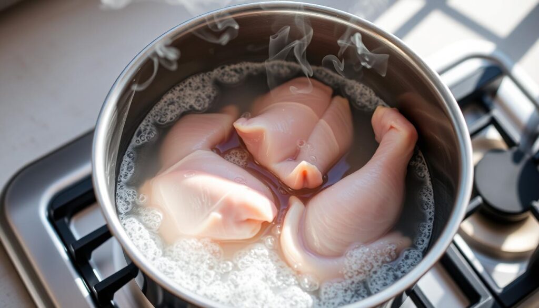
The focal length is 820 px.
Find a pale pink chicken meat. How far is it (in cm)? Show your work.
Location: (353, 204)
Edge pixels: (299, 270), (414, 129)
Size in the image = sqrt((414 - 299)^2 + (270 - 129)^2) = 182 px
Real size ≈ 17.0 cm
Distance = focal length * real size / size in the image = 820 * 17.0 / 182 = 76.6 cm
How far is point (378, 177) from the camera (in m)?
0.771
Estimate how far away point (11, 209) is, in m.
0.807
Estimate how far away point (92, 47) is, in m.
0.946
